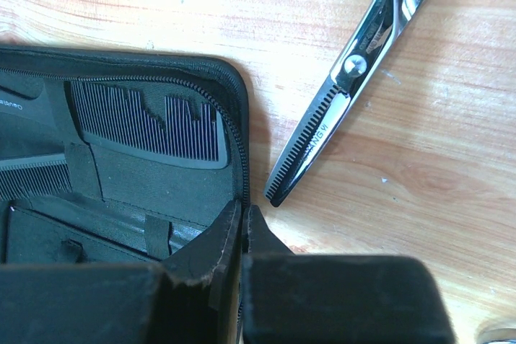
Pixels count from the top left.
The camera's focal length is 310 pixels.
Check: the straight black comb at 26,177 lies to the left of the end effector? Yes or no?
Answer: yes
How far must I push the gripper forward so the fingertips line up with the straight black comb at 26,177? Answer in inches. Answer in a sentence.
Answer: Along where the gripper points, the separation between its tips and the straight black comb at 26,177 is 1.7 inches.
